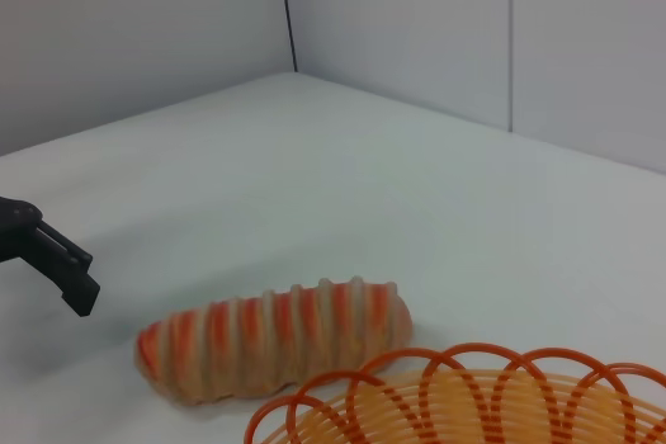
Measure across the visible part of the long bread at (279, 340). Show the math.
Actual size: about 14.9 cm
Opposite edges: (140, 371), (409, 312)
Apparent size = sqrt((409 - 140)^2 + (371 - 312)^2) = 275 px
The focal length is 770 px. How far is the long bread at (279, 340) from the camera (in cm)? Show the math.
Distance from the camera = focal length * actual size / apparent size = 770 * 14.9 / 275 = 41.7 cm
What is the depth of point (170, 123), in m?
0.917
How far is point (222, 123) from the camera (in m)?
0.881
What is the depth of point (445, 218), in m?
0.572
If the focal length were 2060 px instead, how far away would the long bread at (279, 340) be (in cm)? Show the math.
Distance from the camera = focal length * actual size / apparent size = 2060 * 14.9 / 275 = 111.6 cm
